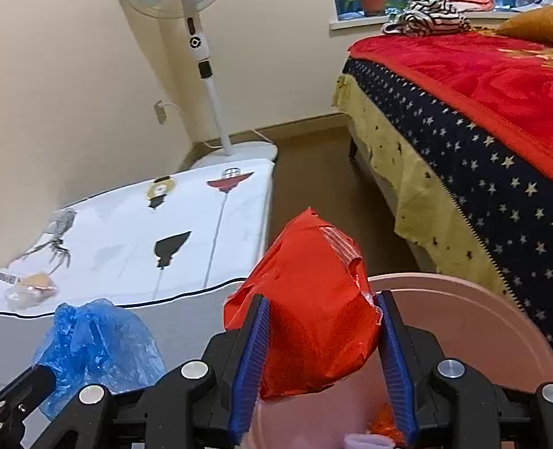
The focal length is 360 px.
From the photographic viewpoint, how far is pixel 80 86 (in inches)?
31.18

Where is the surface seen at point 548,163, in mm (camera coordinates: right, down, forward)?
(200, -46, 203)

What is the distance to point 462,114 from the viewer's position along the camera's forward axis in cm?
32.6

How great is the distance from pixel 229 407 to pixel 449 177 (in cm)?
37.3

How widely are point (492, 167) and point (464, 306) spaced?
0.133 m

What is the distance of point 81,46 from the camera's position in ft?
2.589

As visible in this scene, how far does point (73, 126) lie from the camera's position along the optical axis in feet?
2.507

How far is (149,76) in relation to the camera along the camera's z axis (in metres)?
1.247

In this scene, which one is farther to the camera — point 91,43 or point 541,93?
point 91,43

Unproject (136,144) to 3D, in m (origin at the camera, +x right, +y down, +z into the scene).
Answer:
(-0.476, -0.264, 1.101)

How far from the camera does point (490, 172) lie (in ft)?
0.904

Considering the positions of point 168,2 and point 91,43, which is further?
point 168,2

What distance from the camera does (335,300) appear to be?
0.110m

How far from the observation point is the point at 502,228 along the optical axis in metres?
0.266

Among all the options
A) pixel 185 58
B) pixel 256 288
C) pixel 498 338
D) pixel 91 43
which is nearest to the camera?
pixel 256 288

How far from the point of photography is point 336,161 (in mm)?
1358

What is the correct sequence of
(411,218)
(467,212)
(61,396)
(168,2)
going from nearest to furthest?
(61,396) < (467,212) < (411,218) < (168,2)

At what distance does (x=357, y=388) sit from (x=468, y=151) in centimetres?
29.2

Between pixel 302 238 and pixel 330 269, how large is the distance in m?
0.019

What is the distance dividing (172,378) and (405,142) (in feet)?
1.730

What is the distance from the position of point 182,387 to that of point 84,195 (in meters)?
0.856

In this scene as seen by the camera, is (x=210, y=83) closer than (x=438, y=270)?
No

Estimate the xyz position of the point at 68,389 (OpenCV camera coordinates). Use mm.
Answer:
(-131, 100, 173)
